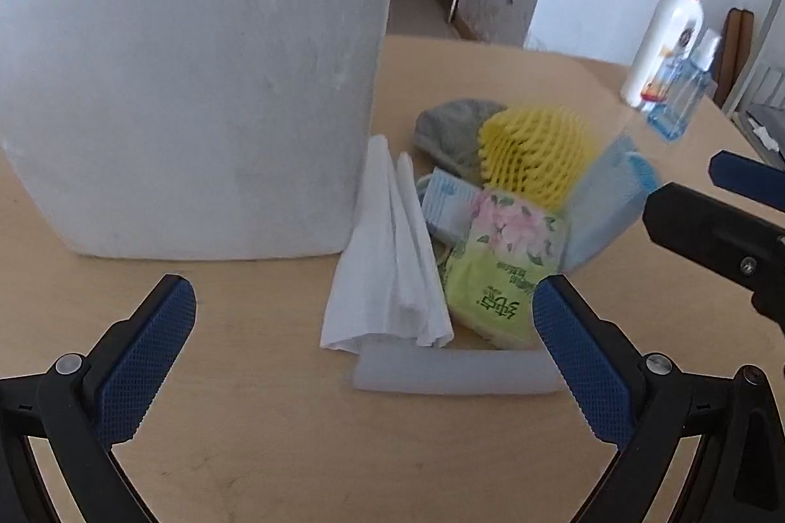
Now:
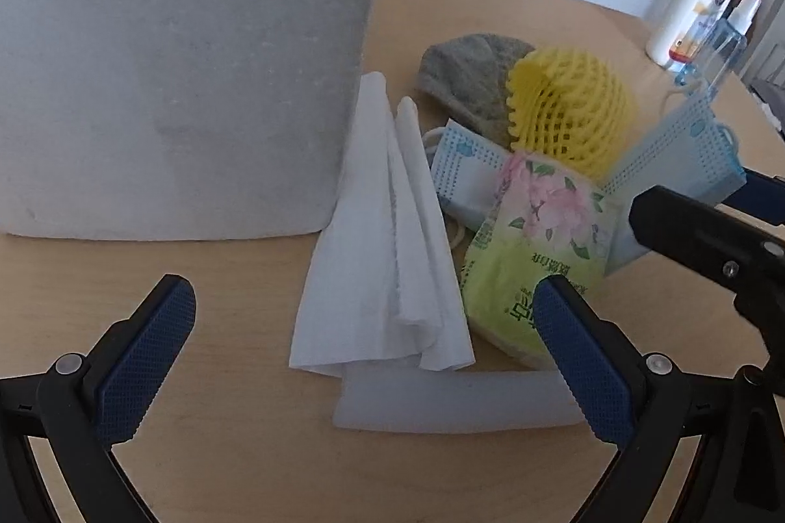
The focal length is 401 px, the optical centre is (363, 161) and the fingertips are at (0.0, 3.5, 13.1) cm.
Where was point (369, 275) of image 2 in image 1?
[376, 277]
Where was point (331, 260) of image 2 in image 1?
[349, 267]
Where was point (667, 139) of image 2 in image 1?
[599, 171]
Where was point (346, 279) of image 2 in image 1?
[361, 280]
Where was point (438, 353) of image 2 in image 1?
[427, 332]
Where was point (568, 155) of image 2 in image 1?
[527, 190]
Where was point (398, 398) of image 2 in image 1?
[400, 368]
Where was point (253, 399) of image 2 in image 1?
[293, 370]
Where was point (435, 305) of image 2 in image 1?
[424, 297]
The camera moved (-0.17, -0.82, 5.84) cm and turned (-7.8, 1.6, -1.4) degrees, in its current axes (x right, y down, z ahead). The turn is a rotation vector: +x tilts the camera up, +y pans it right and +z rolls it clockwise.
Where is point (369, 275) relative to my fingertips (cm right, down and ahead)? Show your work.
Same point in image 1: (376, 277)
Lens distortion: small
Without the rotation = (376, 277) rotated by (7.8, -1.6, 1.4) degrees = (362, 220)
Parallax in y = 220 - 275 = -55 px
Pixels from centre = 220 - 161 = 59 px
Depth = (focal length · move down - pixels from centre · move ahead) / parallax = (401 · (-0.82) - 59 · 5.84) / (-55) = (-328.82 - 344.56) / (-55) = -673.38 / (-55) = 12.2 cm
Right of the camera = (x - centre x) · depth / focal length = (369 - 363) · 12.2 / 401 = 0.2 cm
Down from the camera = (y - centre y) · depth / focal length = (275 - 161) · 12.2 / 401 = 3.5 cm
From the fingertips = (right, down, depth) - fingertips = (0.2, 3.5, 12.2) - (0.0, 3.5, 13.1) = (0.2, 0.0, -0.9) cm
Would closing now pinch that exact spot? yes
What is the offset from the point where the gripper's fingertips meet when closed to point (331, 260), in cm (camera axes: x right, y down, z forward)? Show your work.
Same point in image 1: (349, 267)
Lens distortion: small
Without the rotation = (349, 267) rotated by (7.8, -1.6, 1.4) degrees = (336, 210)
Parallax in y = 210 - 260 = -50 px
Pixels from centre = 210 - 161 = 49 px
Depth = (focal length · move down - pixels from centre · move ahead) / parallax = (401 · (-0.82) - 49 · 5.84) / (-50) = (-328.82 - 286.16) / (-50) = -614.98 / (-50) = 12.3 cm
Right of the camera = (x - centre x) · depth / focal length = (331 - 363) · 12.3 / 401 = -1.0 cm
Down from the camera = (y - centre y) · depth / focal length = (260 - 161) · 12.3 / 401 = 3.0 cm
From the fingertips = (right, down, depth) - fingertips = (-1.0, 3.0, 12.3) - (0.0, 3.5, 13.1) = (-1.0, -0.5, -0.8) cm
Would closing now pinch that exact spot? yes
